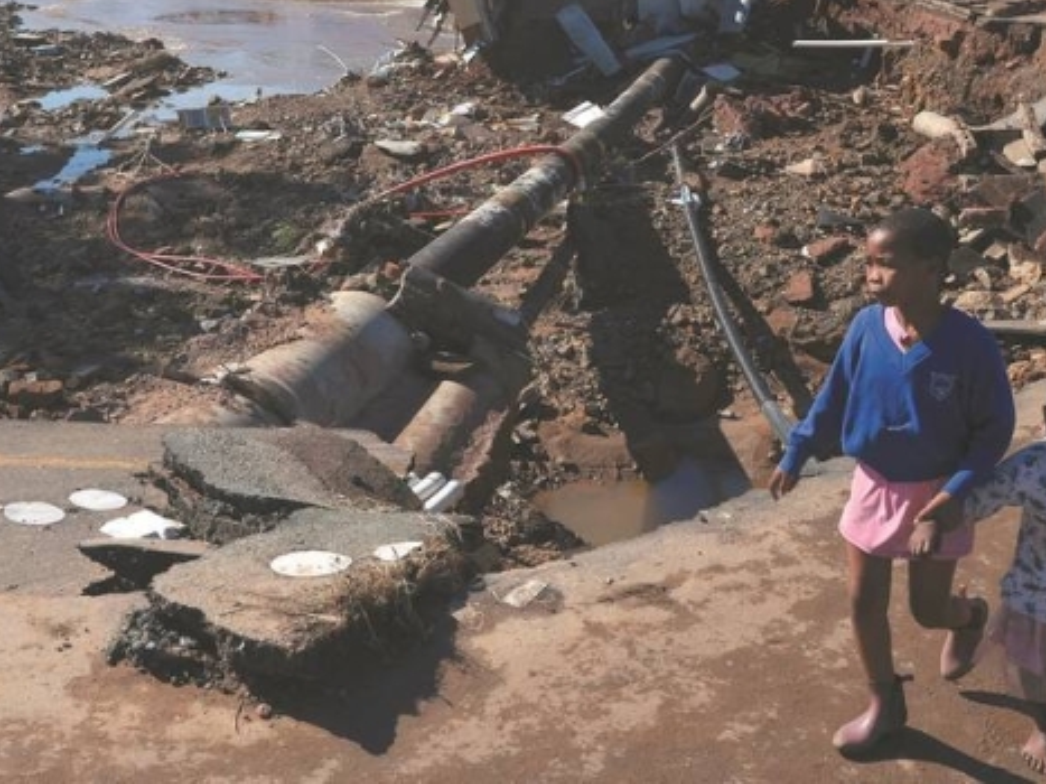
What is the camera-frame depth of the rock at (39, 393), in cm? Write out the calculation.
Edges: (6, 393), (65, 394)
Actual span across the line of sight: about 37.7 cm
Span in pixels = sqrt((65 - 6)^2 + (394 - 393)^2) = 59 px
Focal length: about 1200 px
Depth = focal length * actual span / span in pixels = 1200 * 37.7 / 59 = 766.8 cm
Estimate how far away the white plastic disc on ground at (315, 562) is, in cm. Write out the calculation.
Edges: (268, 564), (352, 564)
Actual span across the line of sight: about 28.9 cm
Span in pixels = 352 - 268 = 84 px
Depth = focal length * actual span / span in pixels = 1200 * 28.9 / 84 = 412.9 cm
